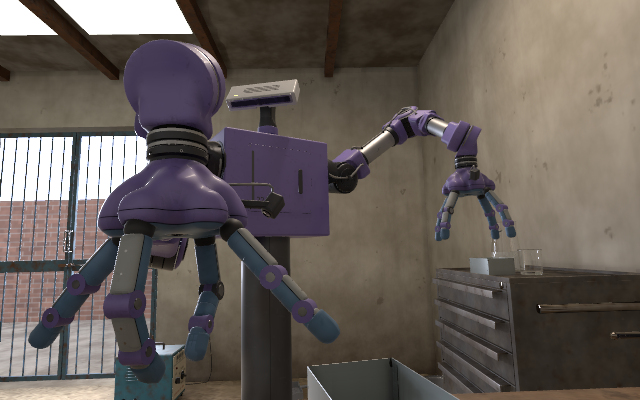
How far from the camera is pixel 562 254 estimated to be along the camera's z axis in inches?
62.55

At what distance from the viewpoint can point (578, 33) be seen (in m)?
1.467

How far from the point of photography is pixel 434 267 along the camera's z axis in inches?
127.18

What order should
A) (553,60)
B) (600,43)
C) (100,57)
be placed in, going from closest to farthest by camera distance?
(600,43) → (553,60) → (100,57)

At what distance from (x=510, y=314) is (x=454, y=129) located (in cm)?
58.4

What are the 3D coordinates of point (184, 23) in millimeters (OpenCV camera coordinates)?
(-1018, -1327, 2833)

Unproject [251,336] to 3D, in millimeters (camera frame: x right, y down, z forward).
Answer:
(-195, 389, 1073)

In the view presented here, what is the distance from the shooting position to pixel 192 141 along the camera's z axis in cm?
37.0

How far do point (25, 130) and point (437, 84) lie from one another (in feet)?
12.243

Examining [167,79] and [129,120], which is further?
[129,120]

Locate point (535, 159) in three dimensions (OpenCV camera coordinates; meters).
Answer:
(1.008, -0.189, 1.763)

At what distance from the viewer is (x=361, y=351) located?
3.250 metres

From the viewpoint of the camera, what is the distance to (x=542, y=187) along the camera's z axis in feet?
5.625

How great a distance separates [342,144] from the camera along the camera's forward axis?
3496 mm

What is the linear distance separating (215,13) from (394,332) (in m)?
2.928

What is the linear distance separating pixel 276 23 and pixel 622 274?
264.4cm

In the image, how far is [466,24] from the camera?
8.147ft

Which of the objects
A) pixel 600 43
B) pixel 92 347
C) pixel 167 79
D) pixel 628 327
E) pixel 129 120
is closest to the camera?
pixel 167 79

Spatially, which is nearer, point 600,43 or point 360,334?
point 600,43

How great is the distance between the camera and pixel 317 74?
141.05 inches

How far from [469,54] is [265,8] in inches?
57.08

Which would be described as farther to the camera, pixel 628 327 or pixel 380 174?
pixel 380 174

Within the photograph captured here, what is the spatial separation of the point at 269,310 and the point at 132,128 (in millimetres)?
3094
